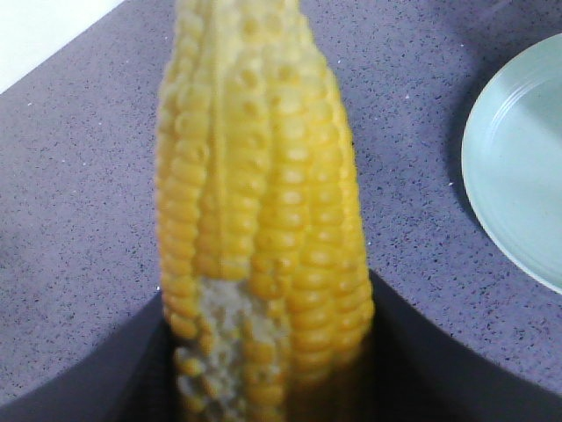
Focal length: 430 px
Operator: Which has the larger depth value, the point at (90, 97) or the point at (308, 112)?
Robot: The point at (90, 97).
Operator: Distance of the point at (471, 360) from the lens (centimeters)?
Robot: Approx. 7.4 cm.
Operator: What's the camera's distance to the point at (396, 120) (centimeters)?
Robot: Approx. 36.0 cm.
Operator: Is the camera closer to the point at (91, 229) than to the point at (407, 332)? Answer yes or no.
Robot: No.
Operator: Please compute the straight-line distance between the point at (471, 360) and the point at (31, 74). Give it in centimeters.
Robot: Approx. 52.6 cm.
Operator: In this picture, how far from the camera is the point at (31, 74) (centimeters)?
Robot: Approx. 48.0 cm.
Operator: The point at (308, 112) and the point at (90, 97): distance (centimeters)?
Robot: Approx. 42.3 cm.
